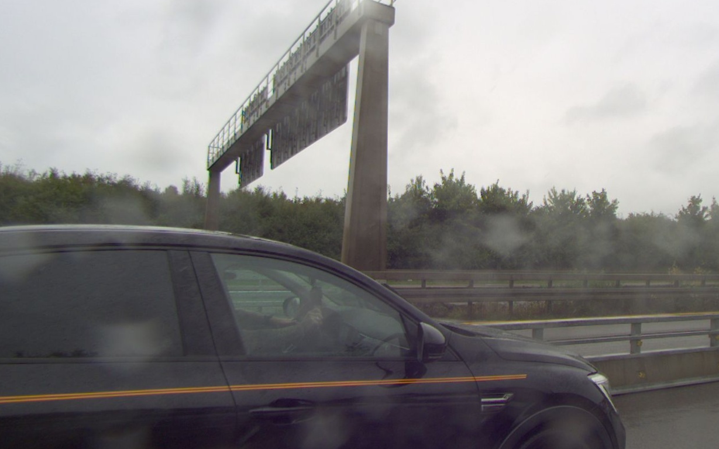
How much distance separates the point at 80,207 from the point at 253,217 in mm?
9594

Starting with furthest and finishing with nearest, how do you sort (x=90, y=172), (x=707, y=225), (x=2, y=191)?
(x=707, y=225) > (x=90, y=172) > (x=2, y=191)

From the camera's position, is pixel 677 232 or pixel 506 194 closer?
pixel 506 194

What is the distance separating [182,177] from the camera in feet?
128

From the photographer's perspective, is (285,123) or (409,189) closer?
(285,123)

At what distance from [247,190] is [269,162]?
576 inches

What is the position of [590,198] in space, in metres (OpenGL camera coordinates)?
(21.44, 2.40, -51.54)

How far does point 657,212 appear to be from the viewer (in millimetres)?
54591

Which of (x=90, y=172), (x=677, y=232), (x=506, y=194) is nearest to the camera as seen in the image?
(x=90, y=172)

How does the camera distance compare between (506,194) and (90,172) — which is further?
(506,194)

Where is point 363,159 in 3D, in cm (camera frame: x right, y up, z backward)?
(13, 154, -1452)

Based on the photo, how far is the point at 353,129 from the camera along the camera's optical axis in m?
14.6

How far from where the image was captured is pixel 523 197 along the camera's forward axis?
4936cm

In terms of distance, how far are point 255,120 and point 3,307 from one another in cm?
2312

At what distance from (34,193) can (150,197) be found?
621 centimetres

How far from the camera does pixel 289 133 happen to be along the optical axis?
2356 centimetres

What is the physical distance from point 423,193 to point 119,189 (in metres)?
21.1

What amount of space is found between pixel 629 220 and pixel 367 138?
44.2 meters

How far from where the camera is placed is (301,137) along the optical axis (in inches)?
876

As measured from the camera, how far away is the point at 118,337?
3.47m

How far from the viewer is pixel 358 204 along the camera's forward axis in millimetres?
14307

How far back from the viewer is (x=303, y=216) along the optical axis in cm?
3924

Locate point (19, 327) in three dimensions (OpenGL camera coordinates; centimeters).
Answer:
(-142, -43, -262)
